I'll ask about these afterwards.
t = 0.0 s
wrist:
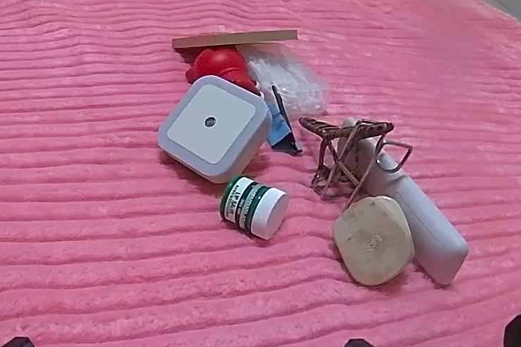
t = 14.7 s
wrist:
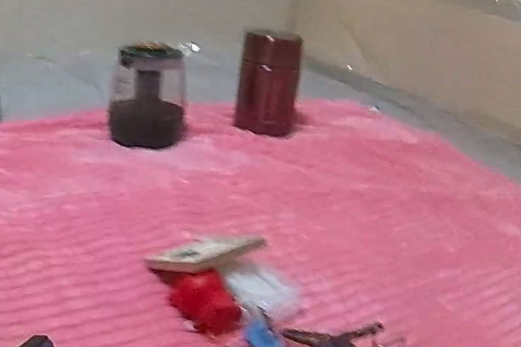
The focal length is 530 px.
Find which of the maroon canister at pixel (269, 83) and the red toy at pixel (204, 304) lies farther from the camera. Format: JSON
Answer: {"result": "maroon canister"}
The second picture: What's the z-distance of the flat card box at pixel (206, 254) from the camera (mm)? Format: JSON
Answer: {"result_mm": 475}
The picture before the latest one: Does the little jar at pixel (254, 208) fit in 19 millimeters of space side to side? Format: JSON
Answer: {"result": false}
